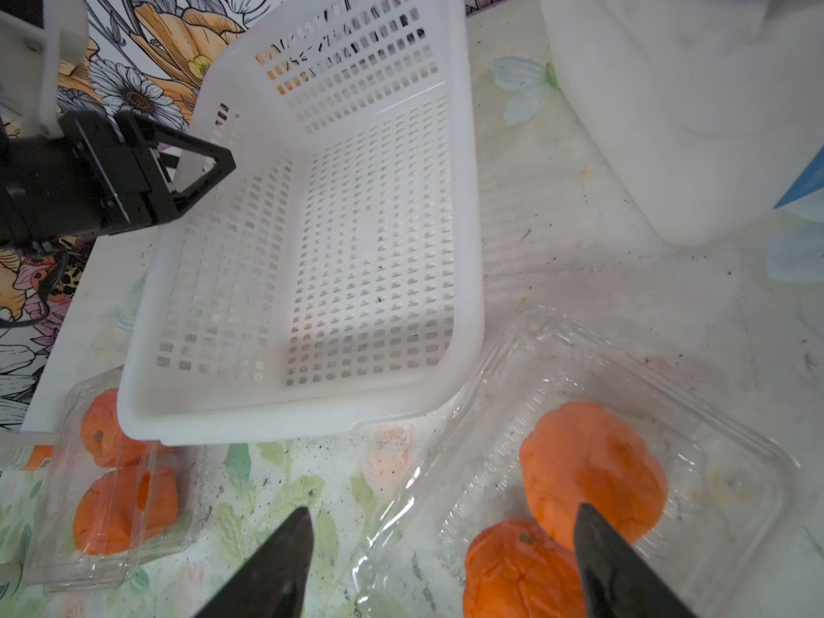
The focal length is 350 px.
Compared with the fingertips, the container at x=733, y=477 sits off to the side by 0.151 meters right.
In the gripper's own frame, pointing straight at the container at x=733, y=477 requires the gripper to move down.
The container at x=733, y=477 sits 0.180 meters from the camera.
